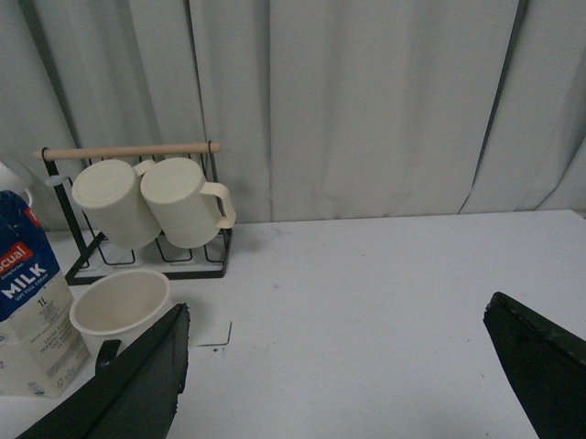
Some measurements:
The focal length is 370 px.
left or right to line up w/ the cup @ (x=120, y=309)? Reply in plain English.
The cup @ (x=120, y=309) is positioned to the gripper's left.
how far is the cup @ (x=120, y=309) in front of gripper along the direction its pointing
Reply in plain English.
The axial distance from the jaws to the cup @ (x=120, y=309) is 22.7 cm.
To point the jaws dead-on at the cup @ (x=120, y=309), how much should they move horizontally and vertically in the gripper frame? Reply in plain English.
To center the cup @ (x=120, y=309) on the tool axis, the gripper moves 20.3 cm left and 21.7 cm down.
